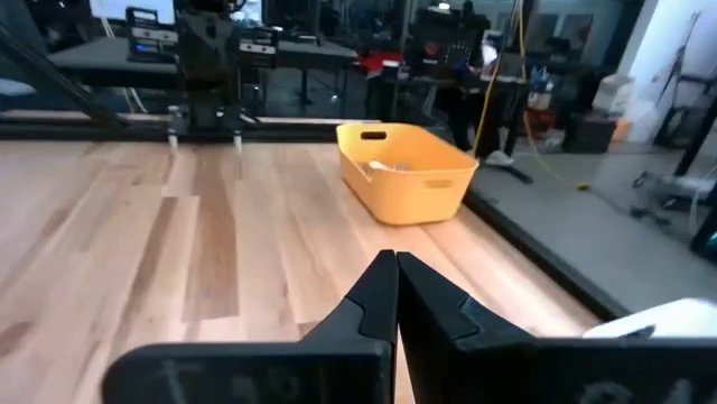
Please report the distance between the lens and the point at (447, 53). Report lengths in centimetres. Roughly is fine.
Approximately 234 cm.
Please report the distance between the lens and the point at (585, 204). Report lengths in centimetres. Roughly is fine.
Approximately 286 cm.
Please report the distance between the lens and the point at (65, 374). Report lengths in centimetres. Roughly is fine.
Approximately 24 cm.
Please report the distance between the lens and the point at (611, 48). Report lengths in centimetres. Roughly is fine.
Approximately 470 cm.
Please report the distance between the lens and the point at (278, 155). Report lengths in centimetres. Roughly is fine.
Approximately 64 cm.
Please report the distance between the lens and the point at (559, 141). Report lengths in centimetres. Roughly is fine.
Approximately 424 cm.
